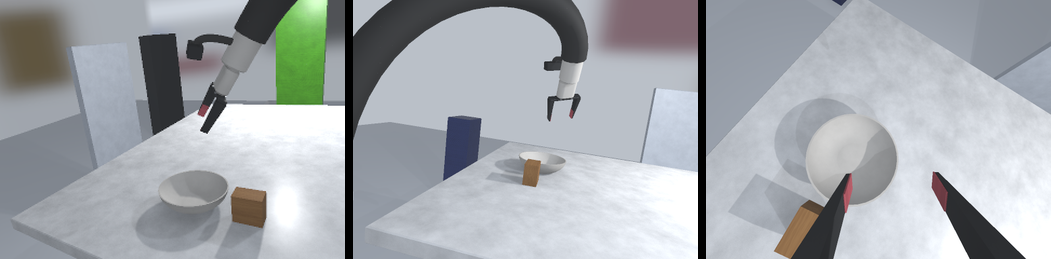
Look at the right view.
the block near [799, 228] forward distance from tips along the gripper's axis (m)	0.051
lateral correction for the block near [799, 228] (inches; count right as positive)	-4.7
